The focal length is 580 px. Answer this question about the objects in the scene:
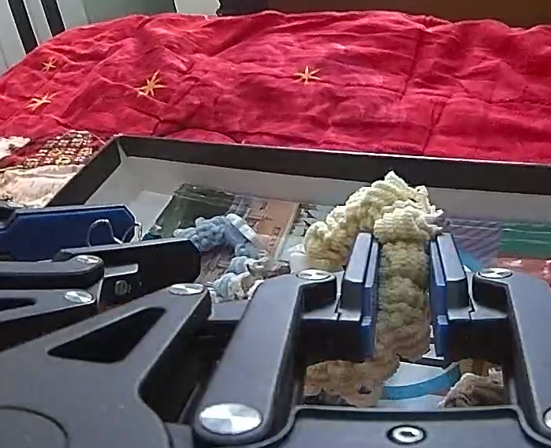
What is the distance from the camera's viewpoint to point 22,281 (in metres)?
0.148

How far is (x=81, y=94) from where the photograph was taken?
47.8 cm

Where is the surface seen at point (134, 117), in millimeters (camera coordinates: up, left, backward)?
(76, 109, -433)

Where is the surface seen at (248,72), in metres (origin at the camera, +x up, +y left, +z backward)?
(0.114, 0.022, -0.440)

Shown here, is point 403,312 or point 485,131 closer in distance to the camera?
point 403,312

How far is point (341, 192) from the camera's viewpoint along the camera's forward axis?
288 millimetres

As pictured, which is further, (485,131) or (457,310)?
(485,131)

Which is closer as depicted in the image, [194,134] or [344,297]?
[344,297]

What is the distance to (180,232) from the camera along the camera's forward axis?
296mm

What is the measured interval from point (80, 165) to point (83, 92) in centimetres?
10.7

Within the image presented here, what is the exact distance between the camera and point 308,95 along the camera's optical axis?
15.50 inches

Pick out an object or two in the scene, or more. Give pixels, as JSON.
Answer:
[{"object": "box", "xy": [410, 166]}, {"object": "cream knotted rope", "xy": [394, 213]}]

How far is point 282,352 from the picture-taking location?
0.252ft

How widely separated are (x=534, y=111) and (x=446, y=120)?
5.5 centimetres

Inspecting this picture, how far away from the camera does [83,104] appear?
471mm

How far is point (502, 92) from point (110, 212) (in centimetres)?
25.8

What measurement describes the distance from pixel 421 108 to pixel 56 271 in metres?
0.260

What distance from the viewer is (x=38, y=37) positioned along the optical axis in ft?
5.916
